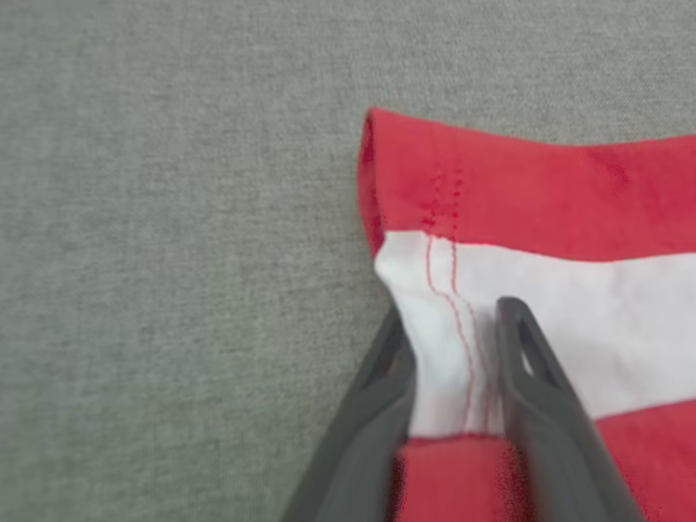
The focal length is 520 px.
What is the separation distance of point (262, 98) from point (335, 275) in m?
0.057

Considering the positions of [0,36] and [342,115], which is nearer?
[342,115]

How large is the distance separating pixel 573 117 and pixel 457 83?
0.034 m

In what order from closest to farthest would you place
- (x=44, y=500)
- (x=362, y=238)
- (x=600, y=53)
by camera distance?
(x=44, y=500)
(x=362, y=238)
(x=600, y=53)

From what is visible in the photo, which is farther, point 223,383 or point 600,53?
point 600,53

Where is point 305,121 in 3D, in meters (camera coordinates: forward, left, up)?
(0.141, 0.010, 0.036)

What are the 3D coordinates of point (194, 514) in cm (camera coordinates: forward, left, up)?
(9.9, 2.7, -4.5)

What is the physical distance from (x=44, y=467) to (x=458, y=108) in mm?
121

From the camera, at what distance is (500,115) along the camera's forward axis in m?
0.139

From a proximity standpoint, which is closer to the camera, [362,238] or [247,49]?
[362,238]

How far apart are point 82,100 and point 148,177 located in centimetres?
3.3

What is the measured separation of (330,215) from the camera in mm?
126

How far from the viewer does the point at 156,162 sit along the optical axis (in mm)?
137

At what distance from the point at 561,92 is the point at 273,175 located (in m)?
0.084

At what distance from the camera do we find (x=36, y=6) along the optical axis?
0.172 metres

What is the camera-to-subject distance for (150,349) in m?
0.114

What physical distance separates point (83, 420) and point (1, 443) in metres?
0.014

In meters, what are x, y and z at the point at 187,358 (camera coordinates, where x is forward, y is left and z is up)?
(0.113, 0.031, -0.020)

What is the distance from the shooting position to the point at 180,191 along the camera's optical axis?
0.436ft

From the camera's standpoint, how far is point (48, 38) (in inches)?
6.45

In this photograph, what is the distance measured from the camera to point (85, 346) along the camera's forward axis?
0.380 feet

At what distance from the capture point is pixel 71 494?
103 millimetres

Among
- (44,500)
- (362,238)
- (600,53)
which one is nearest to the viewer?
(44,500)
